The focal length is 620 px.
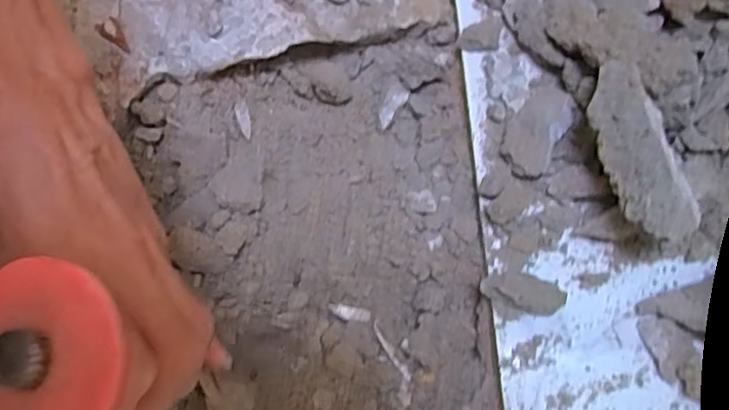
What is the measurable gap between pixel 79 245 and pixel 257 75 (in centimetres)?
27.3

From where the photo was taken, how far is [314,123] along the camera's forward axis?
491 millimetres

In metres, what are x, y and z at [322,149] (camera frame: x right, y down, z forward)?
(-0.033, -0.044, 0.491)

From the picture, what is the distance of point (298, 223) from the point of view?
1.457ft

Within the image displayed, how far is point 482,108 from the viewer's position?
18.25 inches

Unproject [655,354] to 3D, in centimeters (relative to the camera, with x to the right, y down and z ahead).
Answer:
(19.5, 10.0, 41.5)

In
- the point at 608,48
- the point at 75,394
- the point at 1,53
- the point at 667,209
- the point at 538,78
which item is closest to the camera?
the point at 75,394

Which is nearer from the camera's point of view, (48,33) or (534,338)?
(48,33)

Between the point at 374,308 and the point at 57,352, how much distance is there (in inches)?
10.21

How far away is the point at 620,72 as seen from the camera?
406 mm

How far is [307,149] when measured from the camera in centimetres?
49.0

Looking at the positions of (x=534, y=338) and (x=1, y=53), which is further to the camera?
(x=534, y=338)

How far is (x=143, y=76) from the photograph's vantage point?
1.536 ft

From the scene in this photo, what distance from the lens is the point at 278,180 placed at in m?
0.475

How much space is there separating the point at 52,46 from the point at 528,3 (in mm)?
324

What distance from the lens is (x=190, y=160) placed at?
1.521ft

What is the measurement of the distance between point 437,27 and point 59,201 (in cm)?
32.9

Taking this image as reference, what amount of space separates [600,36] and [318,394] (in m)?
0.312

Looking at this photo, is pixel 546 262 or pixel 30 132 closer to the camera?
pixel 30 132

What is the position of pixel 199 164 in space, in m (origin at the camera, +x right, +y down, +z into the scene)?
(-0.122, -0.030, 0.459)

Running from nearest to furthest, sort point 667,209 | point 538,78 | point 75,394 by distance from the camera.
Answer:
point 75,394 < point 667,209 < point 538,78

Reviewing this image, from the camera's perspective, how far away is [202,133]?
0.466 metres

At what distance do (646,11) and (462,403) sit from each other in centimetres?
31.4
